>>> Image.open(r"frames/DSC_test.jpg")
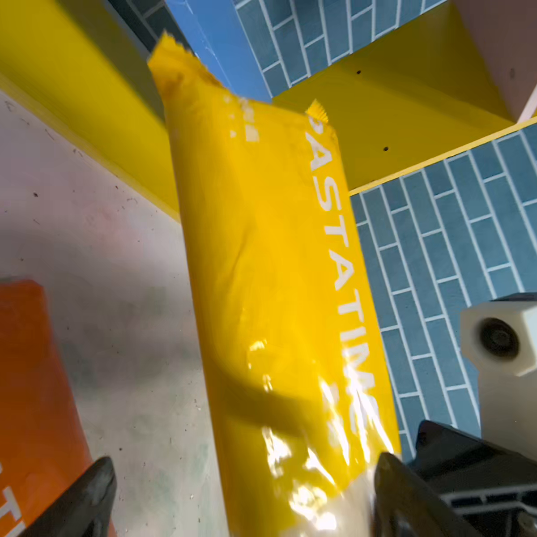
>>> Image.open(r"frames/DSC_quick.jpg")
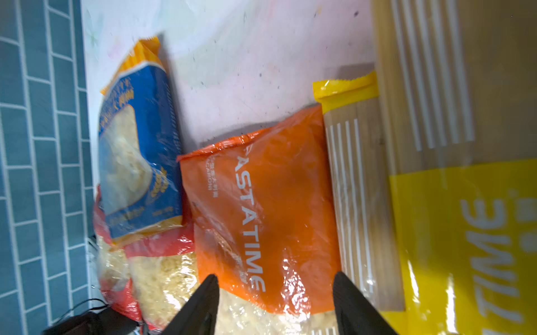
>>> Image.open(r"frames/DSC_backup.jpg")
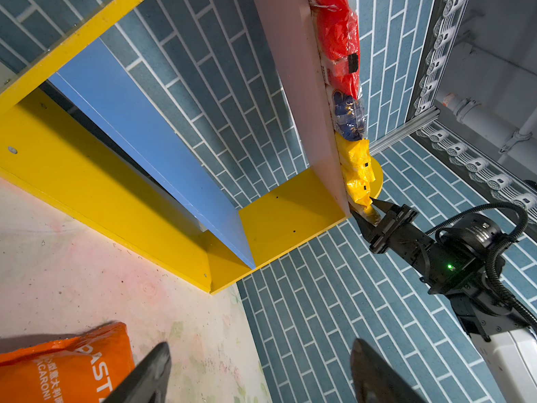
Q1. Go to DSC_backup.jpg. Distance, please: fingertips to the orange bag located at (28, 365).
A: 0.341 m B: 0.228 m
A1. B

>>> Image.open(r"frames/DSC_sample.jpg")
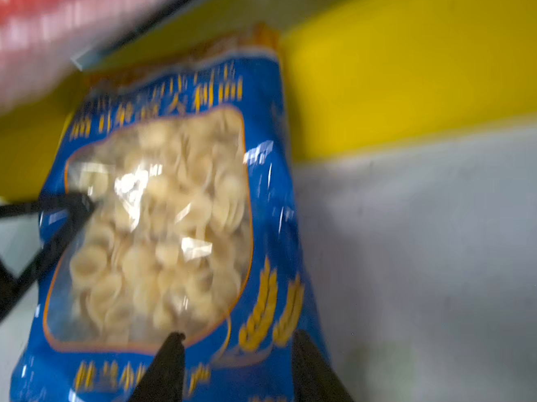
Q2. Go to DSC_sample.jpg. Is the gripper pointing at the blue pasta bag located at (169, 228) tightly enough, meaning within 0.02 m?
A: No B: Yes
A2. A

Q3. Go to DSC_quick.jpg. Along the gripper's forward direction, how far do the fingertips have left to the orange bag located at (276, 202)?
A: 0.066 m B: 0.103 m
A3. A

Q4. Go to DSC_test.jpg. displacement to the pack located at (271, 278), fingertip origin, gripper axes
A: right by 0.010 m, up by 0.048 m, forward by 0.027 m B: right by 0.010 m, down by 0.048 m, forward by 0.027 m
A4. A

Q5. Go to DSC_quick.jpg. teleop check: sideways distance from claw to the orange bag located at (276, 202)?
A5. right by 0.005 m

